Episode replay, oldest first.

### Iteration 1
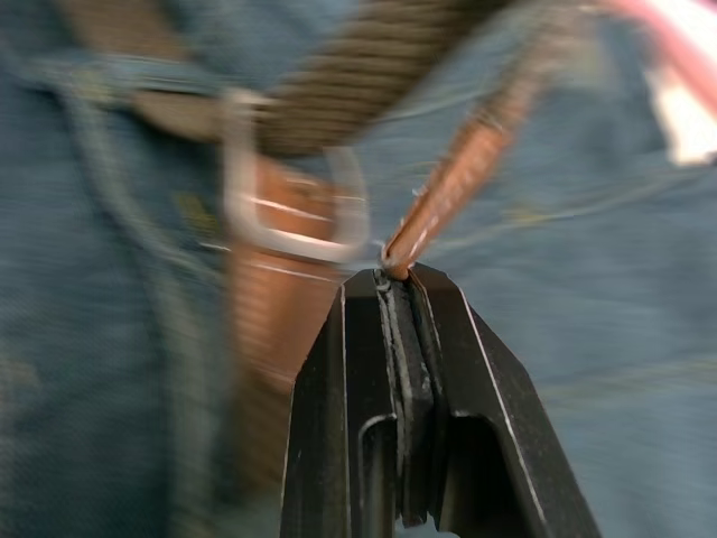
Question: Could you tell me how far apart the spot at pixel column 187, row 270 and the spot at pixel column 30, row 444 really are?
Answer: Somewhere around 0.061 m.

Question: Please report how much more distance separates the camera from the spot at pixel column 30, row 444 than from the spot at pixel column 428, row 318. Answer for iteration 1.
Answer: About 0.045 m further away.

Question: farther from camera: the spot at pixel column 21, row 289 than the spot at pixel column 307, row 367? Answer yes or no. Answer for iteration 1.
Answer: yes


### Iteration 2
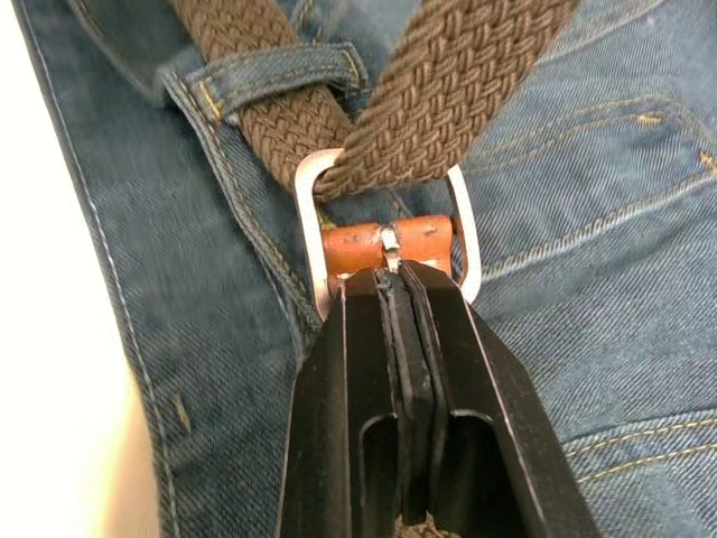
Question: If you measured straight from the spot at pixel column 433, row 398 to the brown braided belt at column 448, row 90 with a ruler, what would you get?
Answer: I get 0.058 m.

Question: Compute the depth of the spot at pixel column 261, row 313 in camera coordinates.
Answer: The camera is 0.108 m from the spot at pixel column 261, row 313.

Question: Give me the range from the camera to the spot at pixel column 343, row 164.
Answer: The camera is 0.098 m from the spot at pixel column 343, row 164.

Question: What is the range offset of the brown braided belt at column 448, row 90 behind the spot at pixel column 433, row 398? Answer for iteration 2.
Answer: Depth difference is 0.026 m.

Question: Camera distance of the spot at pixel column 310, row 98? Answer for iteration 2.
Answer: 0.120 m or so.

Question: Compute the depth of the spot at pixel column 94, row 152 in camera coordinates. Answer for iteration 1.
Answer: Close to 0.154 m.

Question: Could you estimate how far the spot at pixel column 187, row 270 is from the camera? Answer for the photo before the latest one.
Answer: That's 0.142 m.

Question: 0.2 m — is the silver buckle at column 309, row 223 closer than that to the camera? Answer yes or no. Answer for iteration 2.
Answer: yes

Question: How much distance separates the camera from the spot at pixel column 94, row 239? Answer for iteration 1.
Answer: Estimated at 0.142 m.

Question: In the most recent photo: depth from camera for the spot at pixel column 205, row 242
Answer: It's about 0.114 m away.

